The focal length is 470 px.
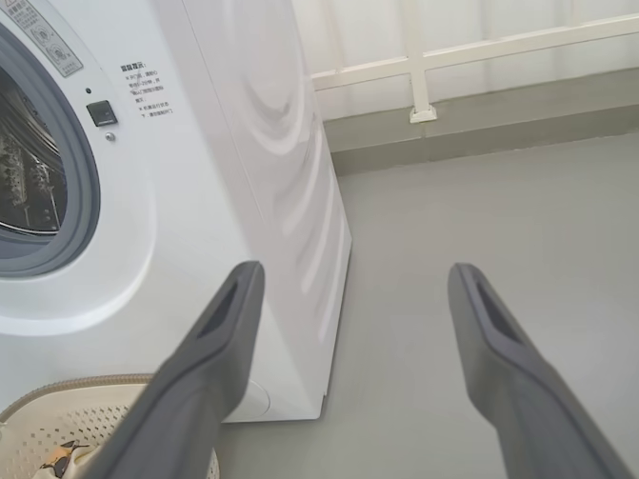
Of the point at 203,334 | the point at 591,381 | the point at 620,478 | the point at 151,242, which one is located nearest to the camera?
the point at 620,478

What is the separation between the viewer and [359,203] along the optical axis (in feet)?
3.770

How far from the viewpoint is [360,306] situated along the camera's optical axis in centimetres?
83.4

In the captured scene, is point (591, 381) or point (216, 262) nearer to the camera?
point (216, 262)

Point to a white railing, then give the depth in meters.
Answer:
(593, 29), 1.107 meters

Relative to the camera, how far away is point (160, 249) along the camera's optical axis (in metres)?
0.494

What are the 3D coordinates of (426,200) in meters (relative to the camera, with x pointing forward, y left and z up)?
(1.078, -0.246, 0.092)

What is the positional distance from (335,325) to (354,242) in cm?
27.5

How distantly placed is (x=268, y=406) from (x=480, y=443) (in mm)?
274

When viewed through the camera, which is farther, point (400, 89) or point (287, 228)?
point (400, 89)

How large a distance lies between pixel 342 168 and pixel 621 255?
71.6 centimetres

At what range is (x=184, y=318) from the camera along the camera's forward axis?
0.548 meters

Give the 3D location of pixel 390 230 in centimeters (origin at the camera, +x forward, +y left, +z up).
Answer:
(101.0, -15.3, 1.9)

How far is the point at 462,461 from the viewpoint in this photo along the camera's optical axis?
1.820 ft

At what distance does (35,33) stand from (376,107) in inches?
42.49

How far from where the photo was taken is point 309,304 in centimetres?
65.1

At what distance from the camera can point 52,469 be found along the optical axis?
578 mm

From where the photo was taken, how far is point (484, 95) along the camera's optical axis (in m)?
1.341
